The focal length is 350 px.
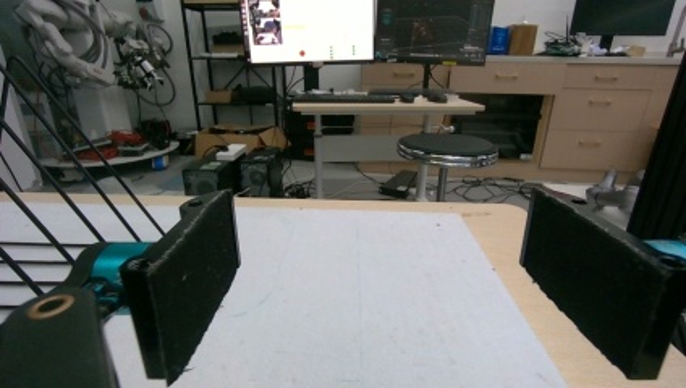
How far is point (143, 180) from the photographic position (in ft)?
8.358

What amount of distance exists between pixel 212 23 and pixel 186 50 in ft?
1.473

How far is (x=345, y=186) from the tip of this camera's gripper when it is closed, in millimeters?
2335

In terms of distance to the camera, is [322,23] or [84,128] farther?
[84,128]

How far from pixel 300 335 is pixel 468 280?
15.2cm

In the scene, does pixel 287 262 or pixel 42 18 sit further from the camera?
pixel 42 18

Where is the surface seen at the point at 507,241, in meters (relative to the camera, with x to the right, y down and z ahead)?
(0.190, 0.057, 0.407)

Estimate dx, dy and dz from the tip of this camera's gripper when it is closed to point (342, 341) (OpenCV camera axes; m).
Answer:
(-0.010, 0.094, 0.124)

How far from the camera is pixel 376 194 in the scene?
2.291 metres

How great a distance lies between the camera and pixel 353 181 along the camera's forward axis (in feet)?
8.352

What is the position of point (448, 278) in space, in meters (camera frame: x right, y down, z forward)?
(0.092, 0.075, 0.306)

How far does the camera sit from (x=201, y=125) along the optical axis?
10.838 ft

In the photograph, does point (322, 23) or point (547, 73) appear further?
point (547, 73)

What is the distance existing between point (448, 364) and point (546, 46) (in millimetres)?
2809

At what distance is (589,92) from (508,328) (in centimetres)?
270.6

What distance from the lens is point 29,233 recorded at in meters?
0.377

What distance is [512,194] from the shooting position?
2320 mm

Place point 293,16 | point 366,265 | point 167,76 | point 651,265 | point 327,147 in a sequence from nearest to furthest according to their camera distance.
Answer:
1. point 651,265
2. point 366,265
3. point 293,16
4. point 327,147
5. point 167,76

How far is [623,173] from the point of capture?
2501 millimetres

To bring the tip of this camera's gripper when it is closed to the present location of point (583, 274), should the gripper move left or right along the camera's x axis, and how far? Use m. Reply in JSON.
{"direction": "right", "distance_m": 0.045}

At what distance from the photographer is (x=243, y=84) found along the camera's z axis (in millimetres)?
3295

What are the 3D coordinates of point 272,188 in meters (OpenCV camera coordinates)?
(-0.371, -0.025, 1.849)

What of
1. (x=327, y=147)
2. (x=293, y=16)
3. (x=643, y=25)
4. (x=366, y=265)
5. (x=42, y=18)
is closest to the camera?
(x=366, y=265)

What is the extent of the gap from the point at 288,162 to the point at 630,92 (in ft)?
8.098

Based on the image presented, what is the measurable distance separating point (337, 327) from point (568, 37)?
3026mm

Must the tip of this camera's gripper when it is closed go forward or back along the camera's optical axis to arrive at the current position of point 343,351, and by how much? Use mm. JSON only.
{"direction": "forward", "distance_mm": 116}

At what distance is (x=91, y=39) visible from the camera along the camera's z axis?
2.494m
